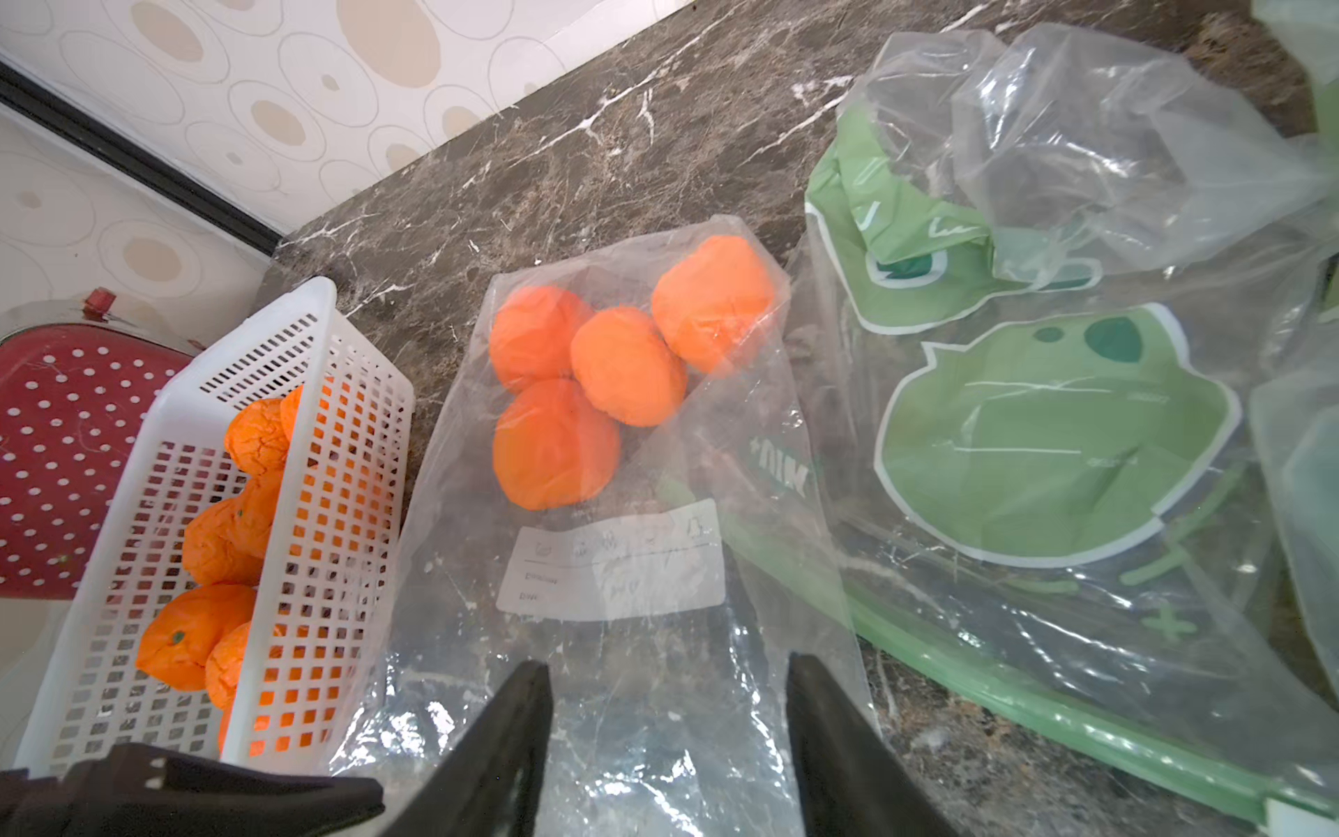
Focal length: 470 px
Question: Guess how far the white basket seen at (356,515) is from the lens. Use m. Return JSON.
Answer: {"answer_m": 0.332}

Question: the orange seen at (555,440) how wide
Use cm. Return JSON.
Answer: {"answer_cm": 7.0}

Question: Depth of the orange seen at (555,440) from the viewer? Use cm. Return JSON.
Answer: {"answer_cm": 27.0}

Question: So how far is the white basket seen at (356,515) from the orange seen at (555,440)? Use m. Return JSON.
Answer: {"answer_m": 0.177}

